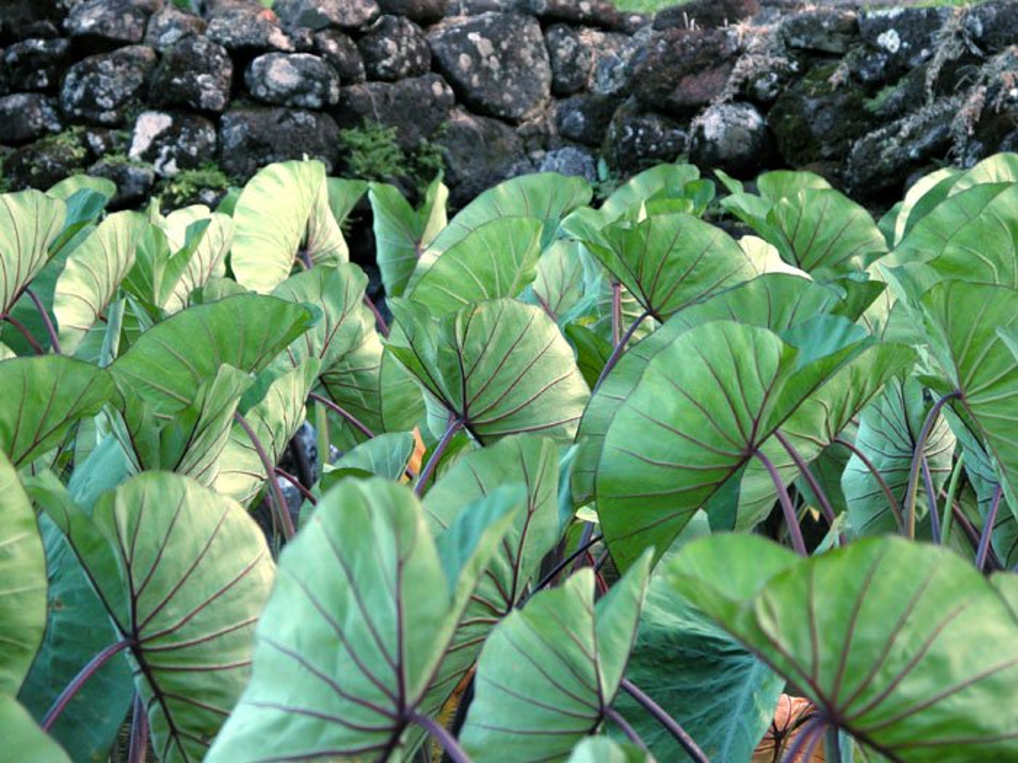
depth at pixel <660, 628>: 1.72 meters.
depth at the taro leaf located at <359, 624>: 1.55 meters.
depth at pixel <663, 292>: 1.88 meters.
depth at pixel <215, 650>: 1.64 meters.
